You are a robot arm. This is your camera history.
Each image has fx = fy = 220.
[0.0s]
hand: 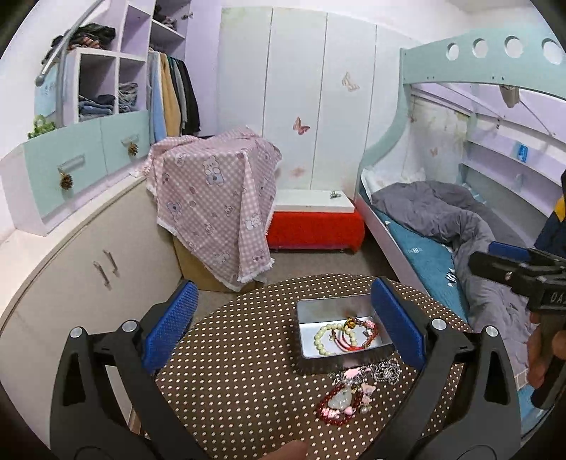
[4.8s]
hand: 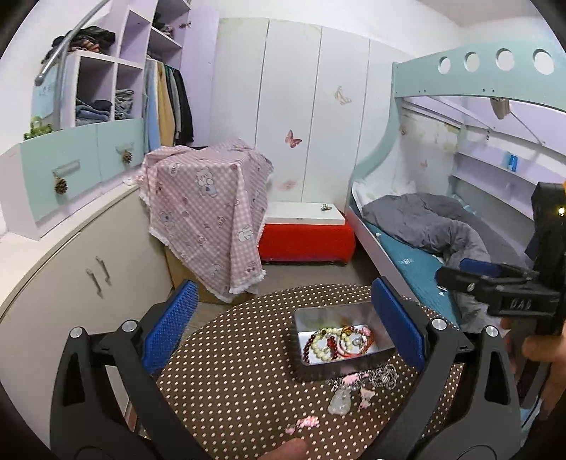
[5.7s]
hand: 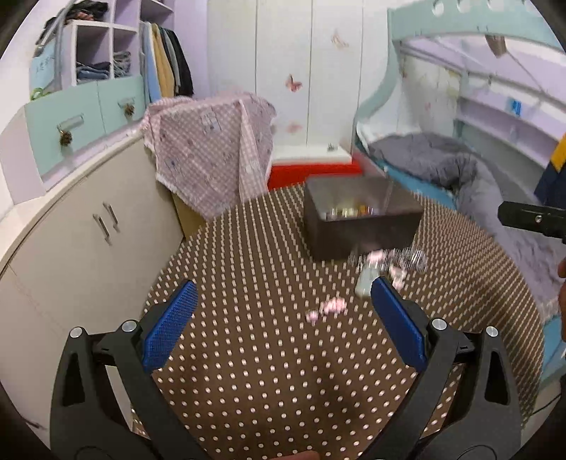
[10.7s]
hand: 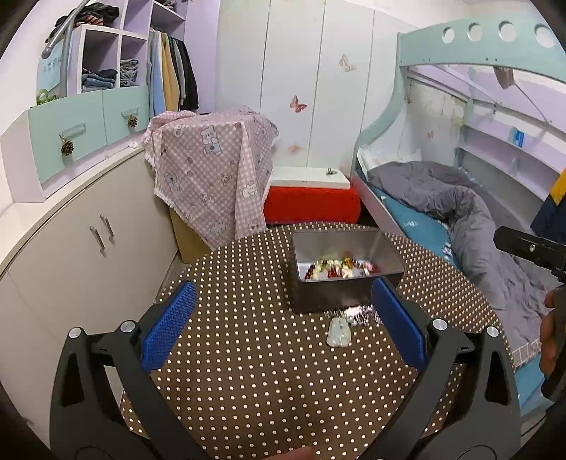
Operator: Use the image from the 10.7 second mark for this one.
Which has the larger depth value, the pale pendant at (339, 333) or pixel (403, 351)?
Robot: pale pendant at (339, 333)
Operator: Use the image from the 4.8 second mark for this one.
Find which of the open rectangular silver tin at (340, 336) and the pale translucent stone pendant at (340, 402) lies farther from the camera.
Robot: open rectangular silver tin
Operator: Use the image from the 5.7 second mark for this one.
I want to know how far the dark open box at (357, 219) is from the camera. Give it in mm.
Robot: 226
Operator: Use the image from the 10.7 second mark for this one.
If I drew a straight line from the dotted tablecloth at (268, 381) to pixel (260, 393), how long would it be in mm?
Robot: 16
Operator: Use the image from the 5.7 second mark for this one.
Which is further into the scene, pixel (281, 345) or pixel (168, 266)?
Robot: pixel (168, 266)
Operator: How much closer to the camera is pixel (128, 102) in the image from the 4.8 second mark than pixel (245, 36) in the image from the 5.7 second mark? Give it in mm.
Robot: 362
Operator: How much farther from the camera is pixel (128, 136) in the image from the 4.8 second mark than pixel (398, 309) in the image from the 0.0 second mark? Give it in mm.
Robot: 689
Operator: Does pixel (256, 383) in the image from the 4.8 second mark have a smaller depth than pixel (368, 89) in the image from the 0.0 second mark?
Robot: yes
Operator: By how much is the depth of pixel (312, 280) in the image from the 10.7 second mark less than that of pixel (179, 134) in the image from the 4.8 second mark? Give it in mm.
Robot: 959
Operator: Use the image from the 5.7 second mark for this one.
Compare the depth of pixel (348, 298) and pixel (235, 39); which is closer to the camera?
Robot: pixel (348, 298)
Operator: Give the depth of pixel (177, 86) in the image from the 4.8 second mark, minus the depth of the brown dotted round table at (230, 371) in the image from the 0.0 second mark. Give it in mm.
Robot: 823
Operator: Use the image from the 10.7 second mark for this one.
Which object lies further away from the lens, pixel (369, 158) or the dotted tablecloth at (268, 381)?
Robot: pixel (369, 158)
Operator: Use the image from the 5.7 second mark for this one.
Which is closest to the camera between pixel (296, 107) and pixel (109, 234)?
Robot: pixel (109, 234)
